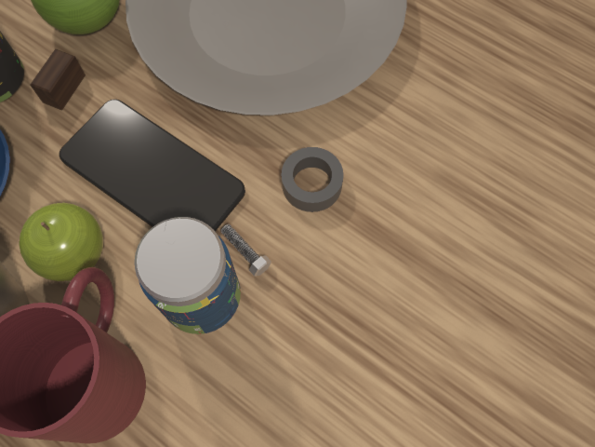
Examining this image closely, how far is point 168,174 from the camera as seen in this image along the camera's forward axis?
0.501m

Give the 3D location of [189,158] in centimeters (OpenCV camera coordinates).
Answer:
(-9.2, -5.5, 50.6)

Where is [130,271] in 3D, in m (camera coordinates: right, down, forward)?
(-0.133, 0.038, 0.478)

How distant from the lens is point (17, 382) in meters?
0.395

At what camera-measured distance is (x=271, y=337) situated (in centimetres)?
45.8

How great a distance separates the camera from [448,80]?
0.543 metres

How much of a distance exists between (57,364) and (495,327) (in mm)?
334

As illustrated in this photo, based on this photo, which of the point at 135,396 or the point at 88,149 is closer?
the point at 135,396

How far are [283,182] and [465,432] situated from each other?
0.233 meters

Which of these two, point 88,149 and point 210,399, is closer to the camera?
point 210,399

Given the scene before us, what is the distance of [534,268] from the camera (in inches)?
18.77

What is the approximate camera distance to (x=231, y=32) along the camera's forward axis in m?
0.560

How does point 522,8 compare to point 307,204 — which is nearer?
point 307,204

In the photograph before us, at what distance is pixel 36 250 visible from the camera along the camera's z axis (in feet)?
1.413

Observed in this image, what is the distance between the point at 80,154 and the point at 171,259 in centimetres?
18.4

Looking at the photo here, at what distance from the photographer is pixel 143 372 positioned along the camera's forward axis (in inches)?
17.54

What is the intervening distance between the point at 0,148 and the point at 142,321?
0.191 m
